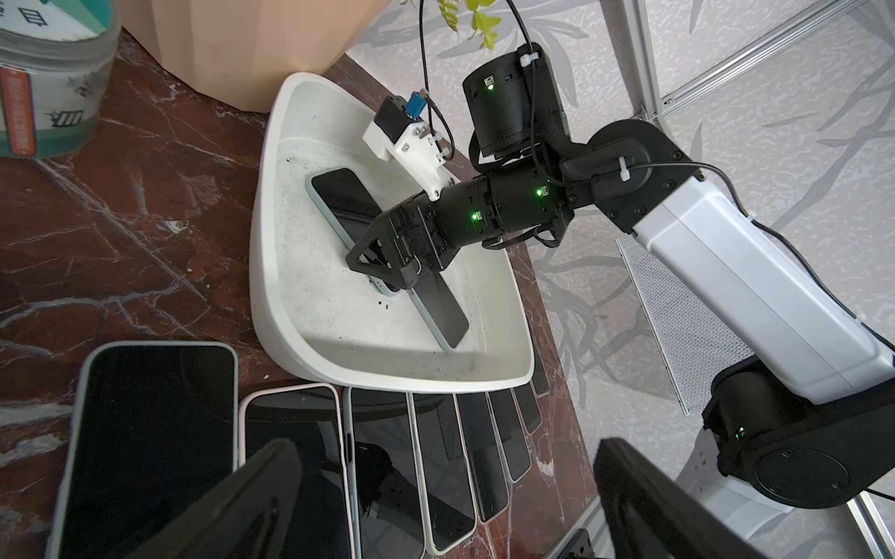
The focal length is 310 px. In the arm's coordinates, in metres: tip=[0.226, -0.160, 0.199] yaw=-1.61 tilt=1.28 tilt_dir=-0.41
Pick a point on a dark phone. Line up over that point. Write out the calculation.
Dark phone: at (486, 466)
Going straight down, the gripper lands at: (215, 491)
Gap right in the picture ≈ 0.289 m
Gap up in the picture ≈ 0.038 m
Picture right, in the arm's axes = (cos(yaw), sin(yaw)) = (cos(-1.61), sin(-1.61)) = (-0.039, -0.999)
Picture up, in the arm's axes = (-sin(yaw), cos(yaw)) = (0.999, -0.039)
Move = gap right × picture right + gap up × picture up = 0.289 × (-0.039, -0.999) + 0.038 × (0.999, -0.039) = (0.027, -0.290) m
New position = tip + move = (0.226, -0.160) + (0.027, -0.290) = (0.253, -0.450) m
Distance to move = √(0.027² + (-0.290)²) = 0.291 m
Lined up to begin with (within 0.02 m)? 0.291 ≥ 0.02, so no
